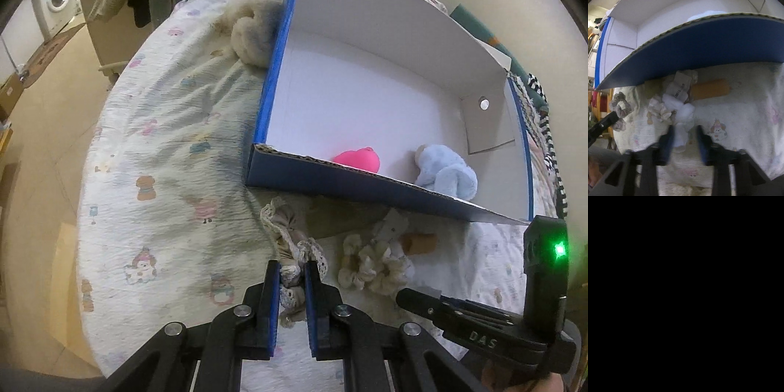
Q1. Find the real distance, not the image one, between the paper tag at x=678, y=88 and the orange cylinder at x=709, y=90. (Unit: millimetres) Return JSON.
A1. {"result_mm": 49}

Q2. How far is the cream scrunchie at x=660, y=109 from me, looking through this camera? (Unit: millimetres) Return JSON.
A2. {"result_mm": 122}

Q3. Quick one: the orange cylinder at x=709, y=90 or the paper tag at x=678, y=88, which is farther out from the camera? Return JSON.
A3. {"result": "paper tag"}

